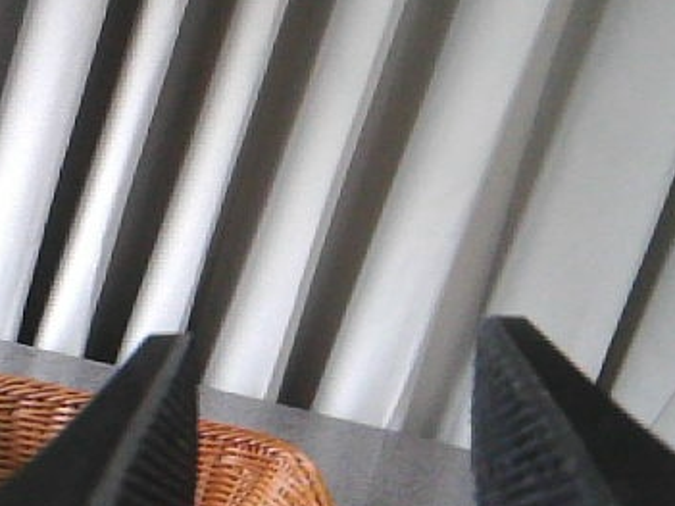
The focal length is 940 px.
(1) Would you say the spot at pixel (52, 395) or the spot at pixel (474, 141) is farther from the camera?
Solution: the spot at pixel (474, 141)
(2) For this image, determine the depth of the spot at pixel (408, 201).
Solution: 33.5 inches
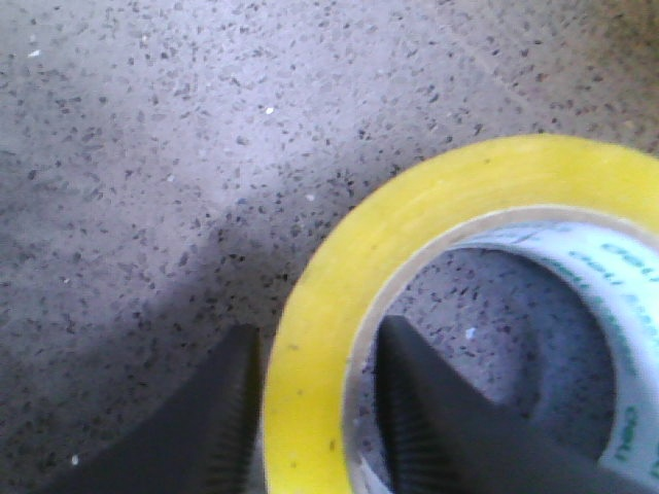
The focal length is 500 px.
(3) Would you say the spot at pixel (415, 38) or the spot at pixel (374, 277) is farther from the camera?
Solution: the spot at pixel (415, 38)
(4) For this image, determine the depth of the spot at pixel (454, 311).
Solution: 6.1 inches
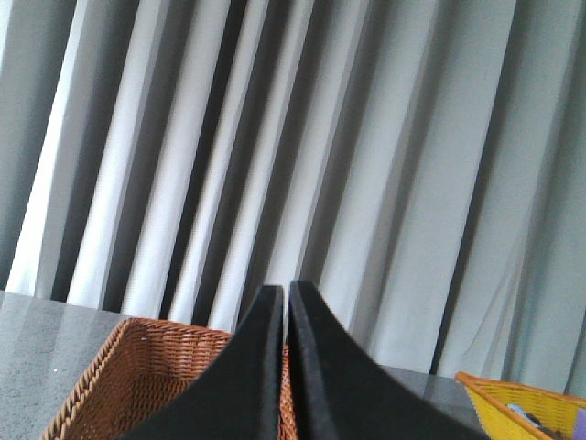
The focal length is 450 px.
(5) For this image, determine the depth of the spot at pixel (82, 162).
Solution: 30.3 inches
